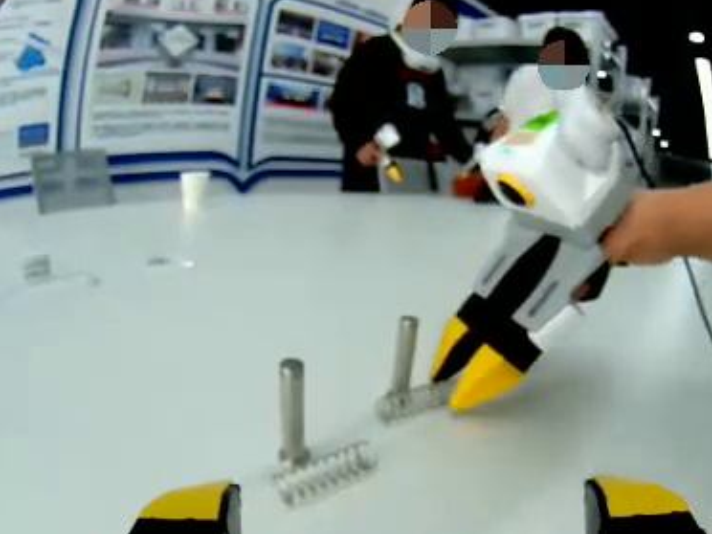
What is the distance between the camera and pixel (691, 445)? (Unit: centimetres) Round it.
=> About 20cm.
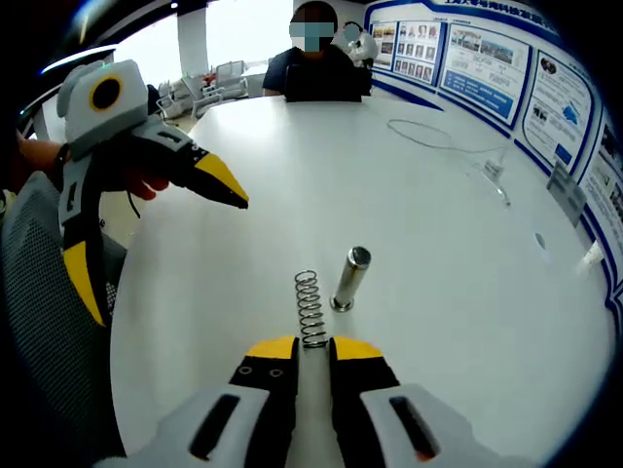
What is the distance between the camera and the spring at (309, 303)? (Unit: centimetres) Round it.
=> About 14cm.
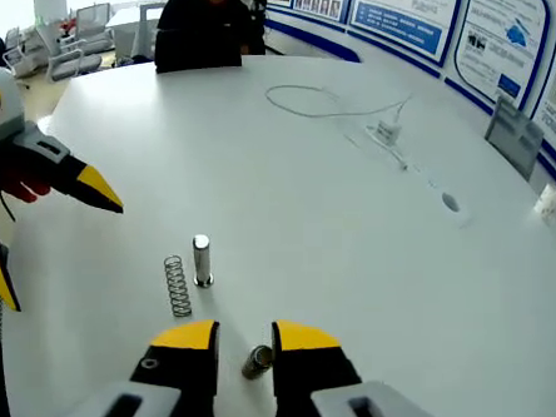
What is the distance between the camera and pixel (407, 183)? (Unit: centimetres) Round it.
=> About 38cm.
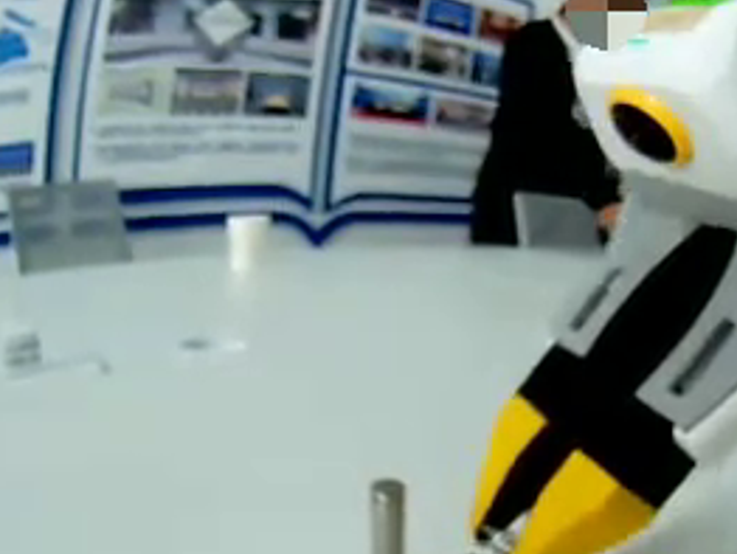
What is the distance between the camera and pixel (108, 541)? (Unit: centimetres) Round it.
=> About 24cm.
